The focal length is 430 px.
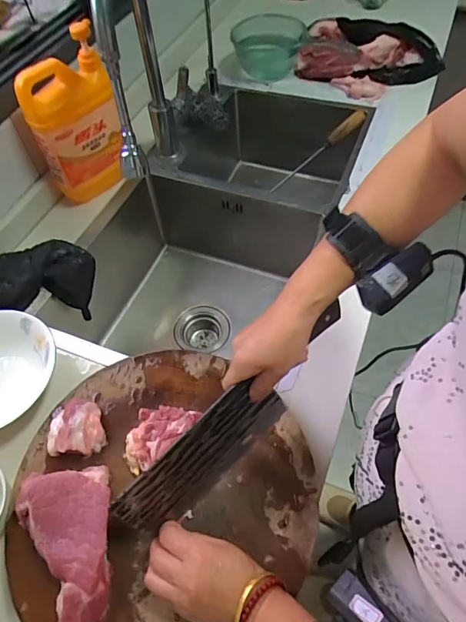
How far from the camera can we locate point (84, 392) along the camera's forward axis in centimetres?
54.2

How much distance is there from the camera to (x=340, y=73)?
1.001 m

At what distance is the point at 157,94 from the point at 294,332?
25.06 inches

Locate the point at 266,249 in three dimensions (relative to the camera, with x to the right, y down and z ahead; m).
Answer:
(0.071, -0.129, 0.910)

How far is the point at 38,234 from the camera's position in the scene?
762 millimetres

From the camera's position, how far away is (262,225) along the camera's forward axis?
84.6 centimetres

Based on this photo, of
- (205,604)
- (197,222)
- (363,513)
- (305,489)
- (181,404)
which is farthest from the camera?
(197,222)

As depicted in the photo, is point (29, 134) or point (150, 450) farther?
point (29, 134)

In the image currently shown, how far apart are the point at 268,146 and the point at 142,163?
549 millimetres

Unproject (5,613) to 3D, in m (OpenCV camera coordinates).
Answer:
(-0.241, 0.321, 0.455)

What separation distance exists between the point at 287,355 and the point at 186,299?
57.0cm

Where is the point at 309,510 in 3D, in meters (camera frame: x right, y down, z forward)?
(0.081, 0.211, 0.454)

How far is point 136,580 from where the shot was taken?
0.426 meters

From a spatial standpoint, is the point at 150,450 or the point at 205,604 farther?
the point at 150,450

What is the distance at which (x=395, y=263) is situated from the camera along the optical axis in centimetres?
38.3

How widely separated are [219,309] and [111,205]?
0.959 ft

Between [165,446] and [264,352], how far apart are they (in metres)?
0.168

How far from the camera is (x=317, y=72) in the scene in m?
1.000

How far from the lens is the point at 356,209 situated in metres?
0.399

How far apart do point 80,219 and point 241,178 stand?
530 millimetres

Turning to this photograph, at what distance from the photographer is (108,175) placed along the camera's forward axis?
79.7 centimetres

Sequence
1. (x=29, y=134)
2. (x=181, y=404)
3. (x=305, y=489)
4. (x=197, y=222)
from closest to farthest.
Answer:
1. (x=305, y=489)
2. (x=181, y=404)
3. (x=29, y=134)
4. (x=197, y=222)

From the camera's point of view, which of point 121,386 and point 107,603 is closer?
point 107,603
